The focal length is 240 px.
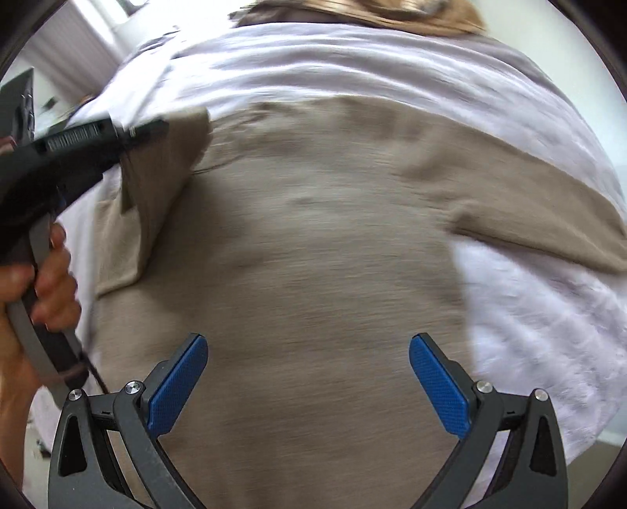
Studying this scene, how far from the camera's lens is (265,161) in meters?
0.230

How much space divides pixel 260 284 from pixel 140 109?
51.4cm

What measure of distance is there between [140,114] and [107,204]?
22.5 centimetres

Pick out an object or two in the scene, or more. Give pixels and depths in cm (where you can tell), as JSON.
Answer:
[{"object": "pale lilac sheet", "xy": [528, 313]}, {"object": "beige knitted garment", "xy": [313, 243], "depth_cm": 18.8}]

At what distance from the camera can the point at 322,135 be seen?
23.0 centimetres

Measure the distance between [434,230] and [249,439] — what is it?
0.703ft

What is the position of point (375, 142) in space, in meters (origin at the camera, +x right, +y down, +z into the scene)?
(0.068, -0.127, 0.213)

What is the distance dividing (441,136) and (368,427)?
0.872 ft

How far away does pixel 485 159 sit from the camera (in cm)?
17.2

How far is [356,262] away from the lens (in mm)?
176

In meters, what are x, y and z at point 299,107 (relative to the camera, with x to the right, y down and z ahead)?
(-0.009, -0.197, 0.247)

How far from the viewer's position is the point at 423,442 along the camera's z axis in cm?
11.7

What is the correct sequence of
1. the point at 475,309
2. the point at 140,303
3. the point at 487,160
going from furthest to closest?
the point at 140,303 > the point at 487,160 > the point at 475,309

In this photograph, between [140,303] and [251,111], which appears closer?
[140,303]

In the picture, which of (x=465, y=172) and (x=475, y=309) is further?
(x=465, y=172)

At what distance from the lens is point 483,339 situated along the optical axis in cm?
13.1

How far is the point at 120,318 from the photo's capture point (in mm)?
206

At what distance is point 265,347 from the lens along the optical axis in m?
0.168
